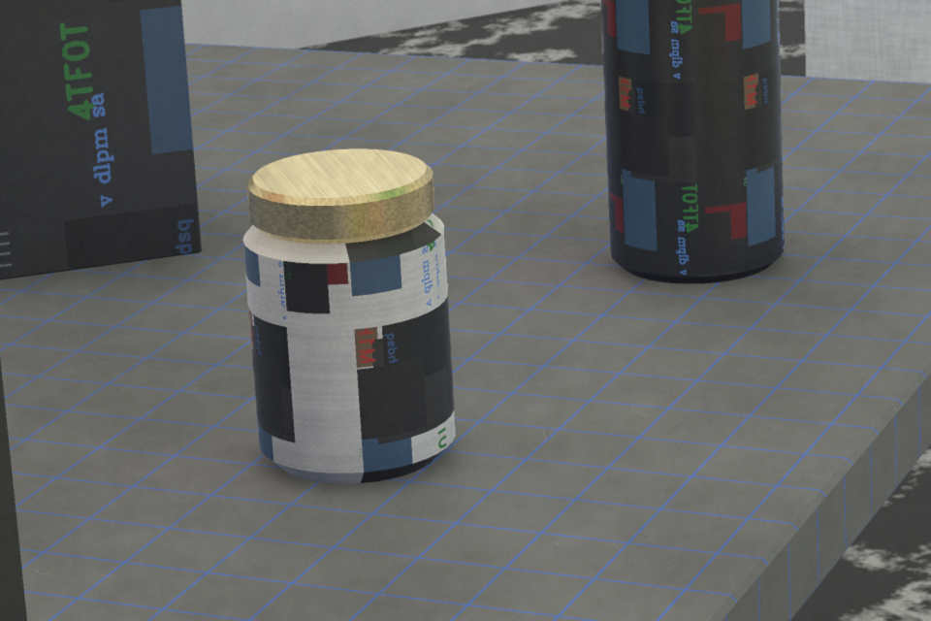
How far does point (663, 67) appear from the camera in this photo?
1.214 metres

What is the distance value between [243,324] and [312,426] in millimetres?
175

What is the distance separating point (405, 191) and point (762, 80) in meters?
0.228

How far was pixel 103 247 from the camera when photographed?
1300mm

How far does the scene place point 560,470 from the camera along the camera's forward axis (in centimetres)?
106.8

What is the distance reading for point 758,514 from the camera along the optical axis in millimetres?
1023

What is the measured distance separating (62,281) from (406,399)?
0.271 m

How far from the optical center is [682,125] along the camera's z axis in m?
1.219

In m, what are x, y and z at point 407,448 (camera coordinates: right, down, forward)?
(-0.018, 0.044, 1.061)

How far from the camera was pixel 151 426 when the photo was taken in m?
1.126

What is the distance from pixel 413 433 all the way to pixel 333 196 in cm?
8.3

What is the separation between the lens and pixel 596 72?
61.02 inches

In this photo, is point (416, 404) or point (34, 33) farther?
point (34, 33)

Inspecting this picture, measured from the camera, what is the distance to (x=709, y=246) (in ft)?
4.045

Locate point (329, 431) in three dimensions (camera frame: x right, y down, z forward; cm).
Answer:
(-4.3, 3.8, 105.5)

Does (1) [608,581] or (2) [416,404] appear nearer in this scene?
(1) [608,581]
